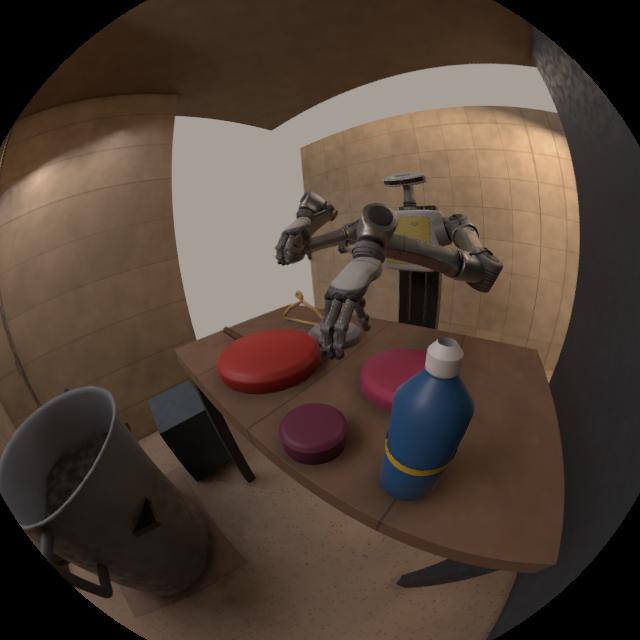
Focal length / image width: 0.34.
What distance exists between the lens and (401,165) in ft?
5.46

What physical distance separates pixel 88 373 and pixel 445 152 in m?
3.21

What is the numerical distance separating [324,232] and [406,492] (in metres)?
2.69

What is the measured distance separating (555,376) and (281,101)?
9.471ft

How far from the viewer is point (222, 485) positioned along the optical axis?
850 millimetres

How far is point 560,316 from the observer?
1.09m

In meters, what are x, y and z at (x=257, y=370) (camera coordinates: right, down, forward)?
(-0.125, 0.101, 0.419)

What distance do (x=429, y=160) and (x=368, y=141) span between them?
2.319 feet

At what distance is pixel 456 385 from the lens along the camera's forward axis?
0.462 ft

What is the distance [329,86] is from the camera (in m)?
1.03

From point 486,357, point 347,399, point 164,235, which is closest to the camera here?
point 347,399

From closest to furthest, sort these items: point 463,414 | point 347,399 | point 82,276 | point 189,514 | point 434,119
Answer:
point 463,414 < point 347,399 < point 189,514 < point 82,276 < point 434,119

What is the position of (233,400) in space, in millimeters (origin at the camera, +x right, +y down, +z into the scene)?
(-173, 161, 394)

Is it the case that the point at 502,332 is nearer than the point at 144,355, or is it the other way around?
the point at 144,355

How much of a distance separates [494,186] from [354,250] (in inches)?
75.58

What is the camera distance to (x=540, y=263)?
113.7cm

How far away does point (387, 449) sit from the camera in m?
0.18

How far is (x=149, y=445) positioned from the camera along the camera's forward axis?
3.356ft

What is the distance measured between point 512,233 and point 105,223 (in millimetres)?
2932

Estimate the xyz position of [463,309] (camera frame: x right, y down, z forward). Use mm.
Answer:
(1364, -100, 1775)

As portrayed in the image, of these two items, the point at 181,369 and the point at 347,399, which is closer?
the point at 347,399

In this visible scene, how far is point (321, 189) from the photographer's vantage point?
2347 millimetres

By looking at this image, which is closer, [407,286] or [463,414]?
[463,414]
